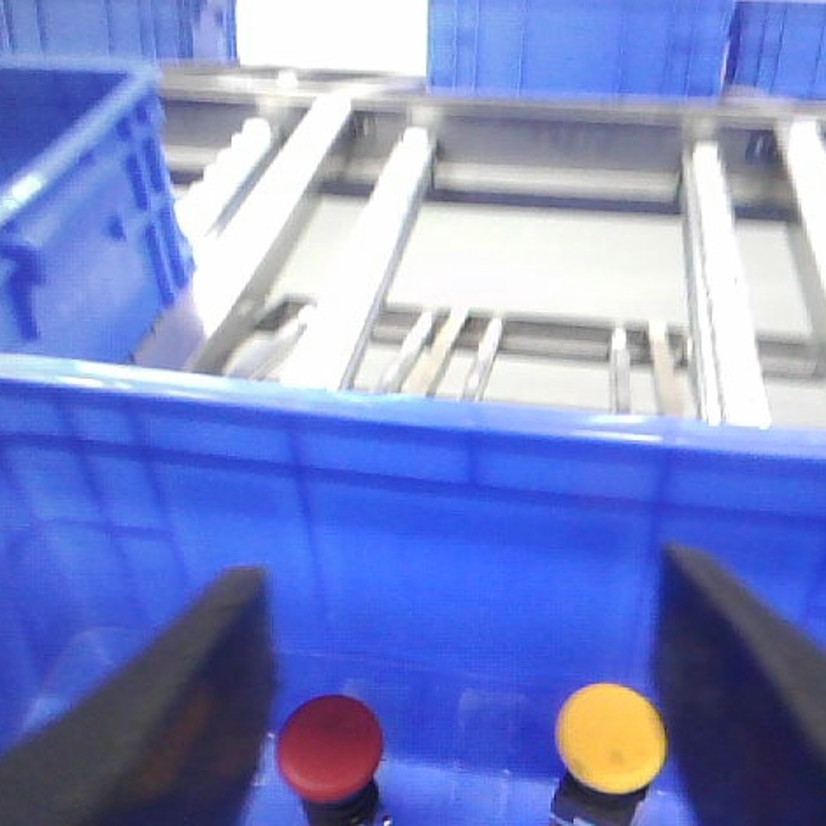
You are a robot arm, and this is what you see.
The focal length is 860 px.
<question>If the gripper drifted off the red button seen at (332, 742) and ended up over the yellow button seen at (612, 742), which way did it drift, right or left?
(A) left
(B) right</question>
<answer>(B)</answer>
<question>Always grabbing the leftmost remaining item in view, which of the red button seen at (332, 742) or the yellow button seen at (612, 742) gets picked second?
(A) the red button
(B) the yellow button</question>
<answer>(B)</answer>
